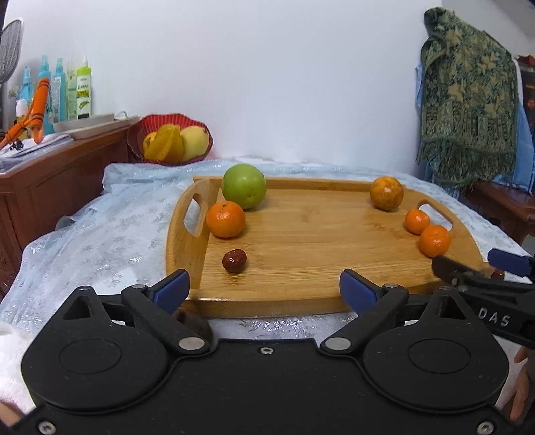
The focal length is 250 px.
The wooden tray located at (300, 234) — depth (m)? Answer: 0.285
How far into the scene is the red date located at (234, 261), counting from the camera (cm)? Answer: 21.2
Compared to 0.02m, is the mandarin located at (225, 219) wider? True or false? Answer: True.
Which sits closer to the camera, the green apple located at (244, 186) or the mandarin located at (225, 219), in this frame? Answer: mandarin
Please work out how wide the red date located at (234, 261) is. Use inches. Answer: 0.9
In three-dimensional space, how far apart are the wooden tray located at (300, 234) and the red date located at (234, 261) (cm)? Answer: 10.0
